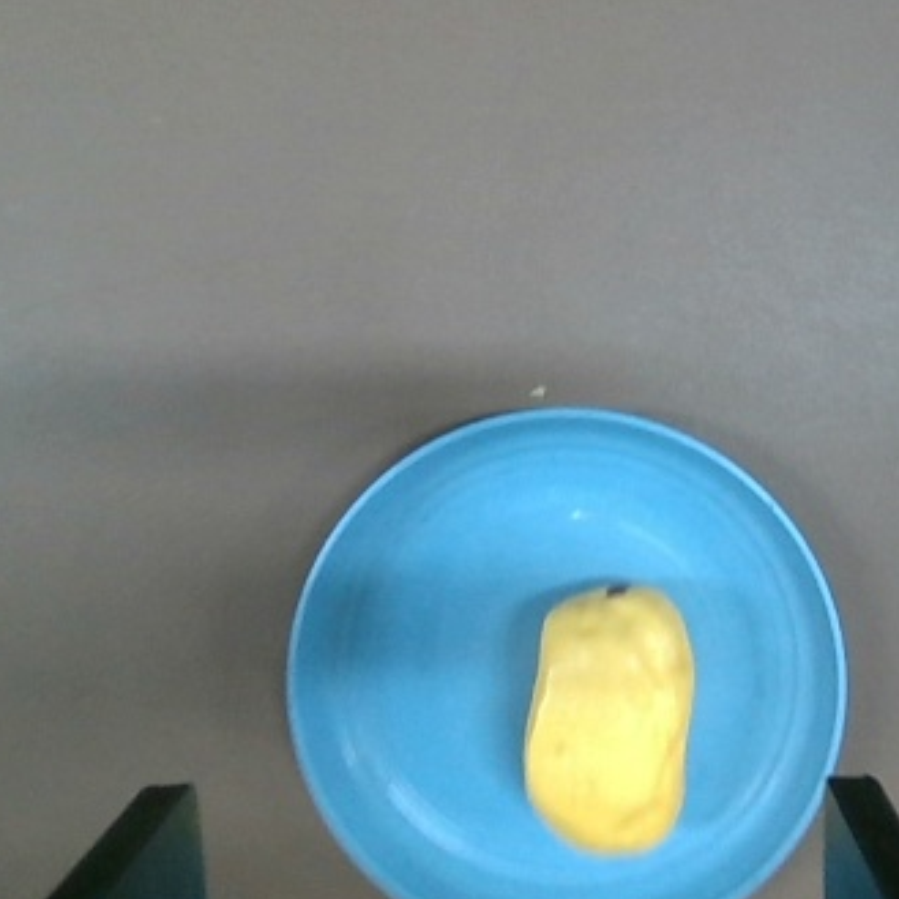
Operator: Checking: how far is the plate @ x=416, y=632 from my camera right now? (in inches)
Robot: 15.4 in
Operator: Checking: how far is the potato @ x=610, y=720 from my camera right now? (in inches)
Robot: 13.4 in
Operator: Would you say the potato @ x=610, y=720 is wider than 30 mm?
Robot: Yes
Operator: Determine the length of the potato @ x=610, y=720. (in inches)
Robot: 3.5 in
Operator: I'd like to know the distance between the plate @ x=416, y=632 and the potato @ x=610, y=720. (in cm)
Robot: 9.0 cm
